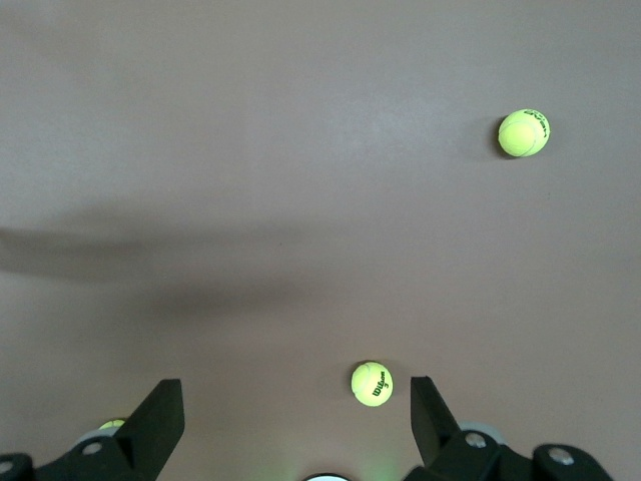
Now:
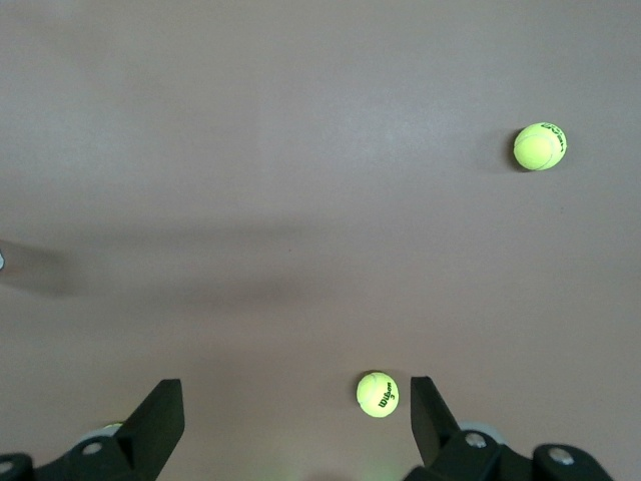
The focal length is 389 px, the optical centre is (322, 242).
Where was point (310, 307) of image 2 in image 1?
[303, 299]
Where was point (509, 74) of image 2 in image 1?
[491, 62]
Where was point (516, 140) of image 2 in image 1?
[500, 127]
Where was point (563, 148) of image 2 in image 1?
[546, 134]
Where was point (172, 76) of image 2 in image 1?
[159, 75]
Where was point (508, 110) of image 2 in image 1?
[491, 98]
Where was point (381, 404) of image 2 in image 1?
[375, 393]
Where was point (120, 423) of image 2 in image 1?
[120, 421]
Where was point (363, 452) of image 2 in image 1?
[360, 441]
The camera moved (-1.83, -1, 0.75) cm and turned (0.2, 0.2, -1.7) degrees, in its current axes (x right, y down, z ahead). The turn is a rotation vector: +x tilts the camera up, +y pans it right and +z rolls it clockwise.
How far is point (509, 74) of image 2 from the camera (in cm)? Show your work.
In image 1: (491, 62)
Lens distortion: small
With the camera's turn undone = (491, 62) rotated by (-0.2, -0.2, 1.7) degrees = (494, 69)
Parallax in x = 494 − 509 = -15 px
Pixels from centre = 494 − 322 = 172 px
Depth = (focal length × move right − pixels from centre × move ahead) ÷ parallax = (389 × (-1.83) − 172 × 0.75) ÷ (-15) = (-711.87 − 129) ÷ (-15) = -840.87 ÷ (-15) = 56.1 cm
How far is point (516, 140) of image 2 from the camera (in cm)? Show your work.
In image 1: (500, 127)
Lens distortion: small
With the camera's turn undone = (500, 127) rotated by (-0.2, -0.2, 1.7) degrees = (501, 134)
Parallax in x = 501 − 516 = -15 px
Pixels from centre = 501 − 322 = 179 px
Depth = (focal length × move right − pixels from centre × move ahead) ÷ parallax = (389 × (-1.83) − 179 × 0.75) ÷ (-15) = (-711.87 − 134.25) ÷ (-15) = -846.12 ÷ (-15) = 56.4 cm
